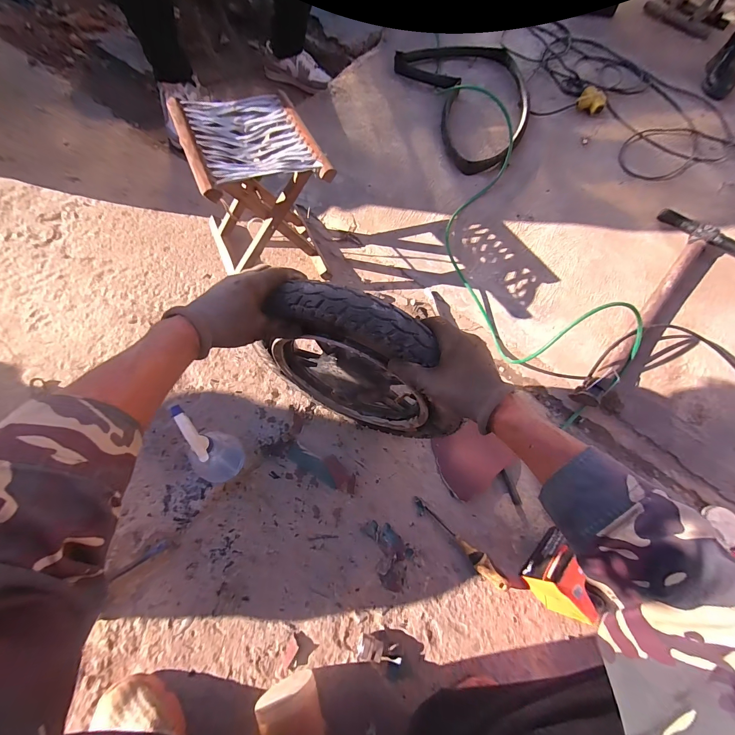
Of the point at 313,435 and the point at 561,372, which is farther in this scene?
the point at 561,372

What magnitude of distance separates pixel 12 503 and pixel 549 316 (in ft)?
3.168

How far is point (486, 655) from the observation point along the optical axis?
0.541 m

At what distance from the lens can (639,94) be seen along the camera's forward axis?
1.067m

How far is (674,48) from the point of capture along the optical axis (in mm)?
1348

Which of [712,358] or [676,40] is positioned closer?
[712,358]

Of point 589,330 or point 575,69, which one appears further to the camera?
point 575,69

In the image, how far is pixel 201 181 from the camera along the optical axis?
20.83 inches

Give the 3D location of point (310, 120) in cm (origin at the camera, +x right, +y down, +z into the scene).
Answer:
(-18.0, -77.7, 100.2)

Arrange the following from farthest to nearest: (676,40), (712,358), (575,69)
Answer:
(676,40), (575,69), (712,358)

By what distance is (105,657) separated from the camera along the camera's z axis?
476 mm

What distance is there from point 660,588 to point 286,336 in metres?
0.422

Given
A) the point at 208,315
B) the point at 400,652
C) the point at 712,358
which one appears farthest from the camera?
the point at 712,358

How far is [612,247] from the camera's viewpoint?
881mm

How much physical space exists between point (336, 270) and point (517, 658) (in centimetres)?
89.7

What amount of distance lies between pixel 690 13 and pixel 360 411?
2096 millimetres

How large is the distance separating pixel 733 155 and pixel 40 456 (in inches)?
66.84

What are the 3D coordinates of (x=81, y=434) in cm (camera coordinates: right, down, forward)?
(-21.5, 5.0, 23.8)

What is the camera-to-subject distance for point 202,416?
66.1 cm

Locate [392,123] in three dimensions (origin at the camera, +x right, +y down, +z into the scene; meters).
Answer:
(0.077, -0.779, 1.018)

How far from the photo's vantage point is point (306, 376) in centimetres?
60.6

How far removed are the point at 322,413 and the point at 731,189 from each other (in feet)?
4.513

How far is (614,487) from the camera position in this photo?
11.06 inches
